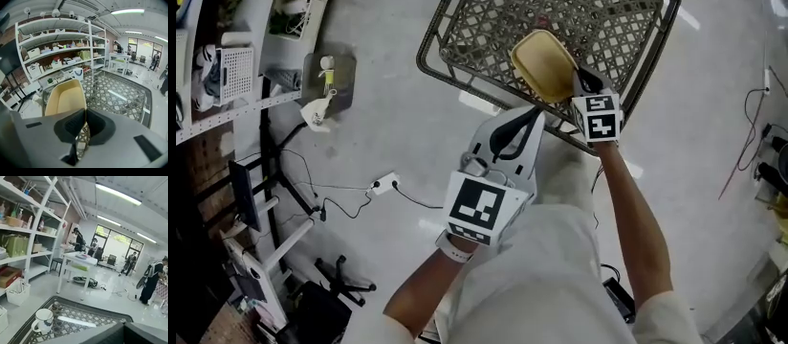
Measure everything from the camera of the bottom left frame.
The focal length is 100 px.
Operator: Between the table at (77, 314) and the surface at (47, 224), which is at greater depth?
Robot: Between the surface at (47, 224) and the table at (77, 314), the one that lies farther from the camera is the surface at (47, 224).
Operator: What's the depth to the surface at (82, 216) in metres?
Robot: The estimated depth of the surface at (82, 216) from the camera is 5.33 metres.
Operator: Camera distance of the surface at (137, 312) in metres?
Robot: The surface at (137, 312) is at a depth of 1.69 metres.
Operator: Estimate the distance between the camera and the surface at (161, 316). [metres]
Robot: The surface at (161, 316) lies at roughly 1.57 metres from the camera.
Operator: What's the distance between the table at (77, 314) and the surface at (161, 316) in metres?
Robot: As the crow flies, the table at (77, 314) to the surface at (161, 316) is 2.39 metres.
